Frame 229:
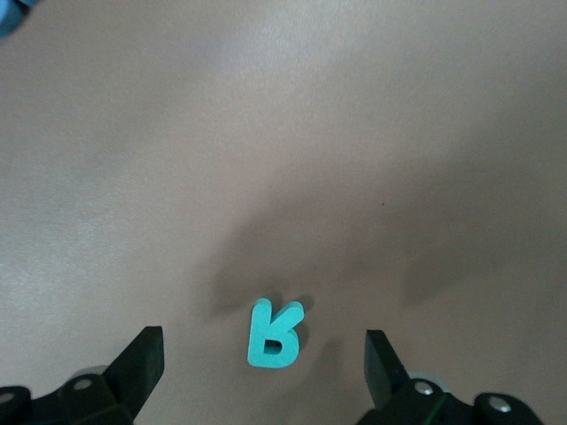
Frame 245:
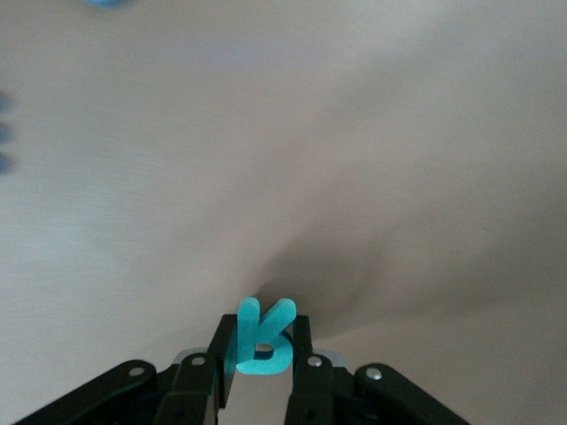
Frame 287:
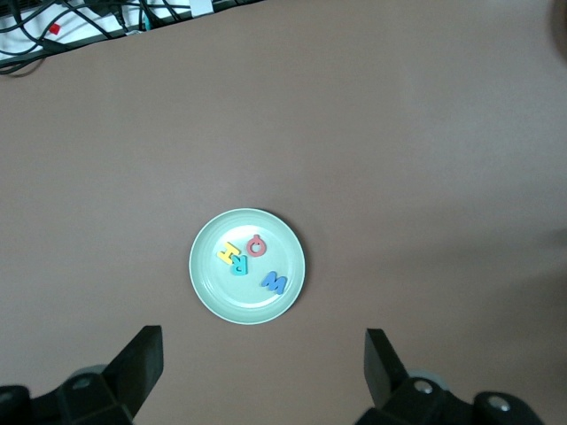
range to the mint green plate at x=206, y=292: 60 cm
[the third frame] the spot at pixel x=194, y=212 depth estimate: 62 cm
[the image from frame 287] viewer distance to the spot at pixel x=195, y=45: 61 cm
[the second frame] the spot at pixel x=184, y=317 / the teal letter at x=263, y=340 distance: 5 cm
